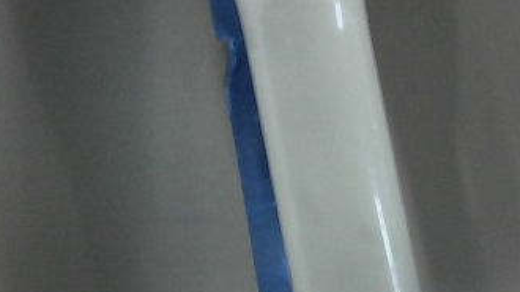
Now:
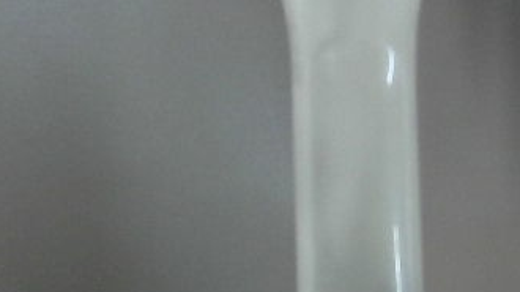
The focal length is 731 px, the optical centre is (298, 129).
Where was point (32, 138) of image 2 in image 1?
out of view
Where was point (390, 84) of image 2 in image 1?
moved
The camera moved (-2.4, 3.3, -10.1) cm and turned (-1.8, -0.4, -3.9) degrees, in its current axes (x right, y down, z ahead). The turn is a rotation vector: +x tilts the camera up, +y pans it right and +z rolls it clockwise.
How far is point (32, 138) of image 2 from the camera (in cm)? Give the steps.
Same point in image 1: out of view, so can't triangulate
Depth by eye ≈ 32.1 cm
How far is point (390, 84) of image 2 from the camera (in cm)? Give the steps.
Same point in image 1: it moved, so can't triangulate
Depth by eye ≈ 13.7 cm
